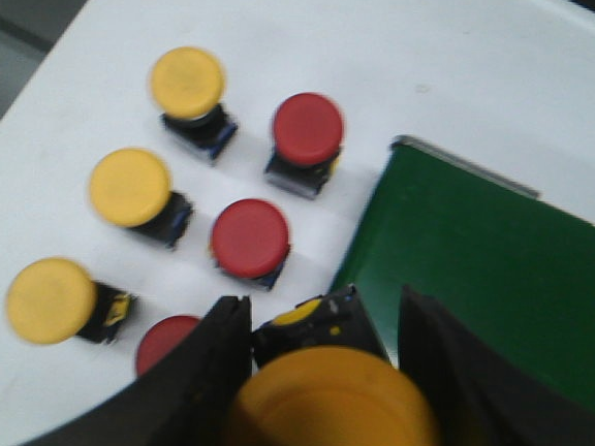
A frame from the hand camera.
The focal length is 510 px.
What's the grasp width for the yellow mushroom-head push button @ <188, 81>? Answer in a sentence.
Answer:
Measured across, the yellow mushroom-head push button @ <188, 81> comes to 0.029 m.
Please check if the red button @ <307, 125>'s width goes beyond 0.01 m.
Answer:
Yes.
